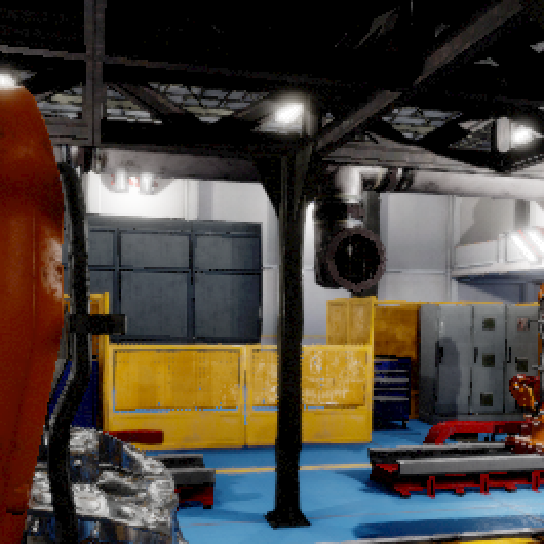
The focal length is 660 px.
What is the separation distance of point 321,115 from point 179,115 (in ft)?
4.34

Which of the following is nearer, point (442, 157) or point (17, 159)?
point (17, 159)

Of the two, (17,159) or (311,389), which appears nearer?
(17,159)

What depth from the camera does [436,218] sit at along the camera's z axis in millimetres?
30951

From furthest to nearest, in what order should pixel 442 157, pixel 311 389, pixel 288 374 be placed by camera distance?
pixel 311 389 > pixel 442 157 > pixel 288 374

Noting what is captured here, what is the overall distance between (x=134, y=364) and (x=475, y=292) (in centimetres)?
2490

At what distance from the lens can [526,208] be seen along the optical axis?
32.1 metres

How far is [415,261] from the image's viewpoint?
30.6 meters

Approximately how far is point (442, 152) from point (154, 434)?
4.20 m

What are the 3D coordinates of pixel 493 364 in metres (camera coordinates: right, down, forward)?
(4.04, 1.75, 12.04)

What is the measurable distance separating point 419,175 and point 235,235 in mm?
11949

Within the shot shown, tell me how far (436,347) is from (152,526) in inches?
375

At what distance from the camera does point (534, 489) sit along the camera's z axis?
7.34 meters

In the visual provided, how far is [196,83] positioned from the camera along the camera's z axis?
6.04m

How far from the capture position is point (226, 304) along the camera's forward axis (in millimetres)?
18312

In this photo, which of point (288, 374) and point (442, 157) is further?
point (442, 157)

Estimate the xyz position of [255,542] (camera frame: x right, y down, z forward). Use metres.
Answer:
(-0.14, 2.33, 5.38)

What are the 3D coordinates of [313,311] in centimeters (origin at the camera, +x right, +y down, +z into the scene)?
(178, 187, 2909)

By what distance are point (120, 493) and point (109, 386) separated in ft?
16.4

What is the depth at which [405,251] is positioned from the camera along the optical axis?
99.9 ft

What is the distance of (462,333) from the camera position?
11938 mm

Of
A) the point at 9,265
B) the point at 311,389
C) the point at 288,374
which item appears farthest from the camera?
the point at 311,389

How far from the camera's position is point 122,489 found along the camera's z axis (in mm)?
4237
